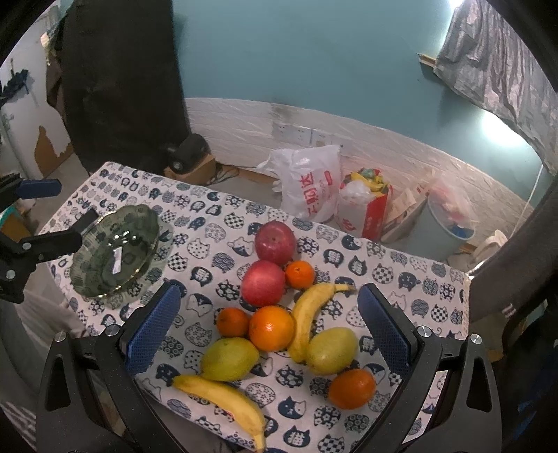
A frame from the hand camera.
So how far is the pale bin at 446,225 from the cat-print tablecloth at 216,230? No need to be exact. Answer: Approximately 71cm.
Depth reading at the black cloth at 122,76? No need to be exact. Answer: Approximately 54cm.
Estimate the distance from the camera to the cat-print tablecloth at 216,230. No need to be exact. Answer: Approximately 41cm.
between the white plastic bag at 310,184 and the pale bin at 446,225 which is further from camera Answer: The white plastic bag.
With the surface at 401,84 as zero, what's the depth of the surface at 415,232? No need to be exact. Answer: Approximately 21cm.
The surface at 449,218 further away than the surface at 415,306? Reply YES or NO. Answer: YES.
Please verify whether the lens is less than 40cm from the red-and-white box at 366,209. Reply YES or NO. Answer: NO.
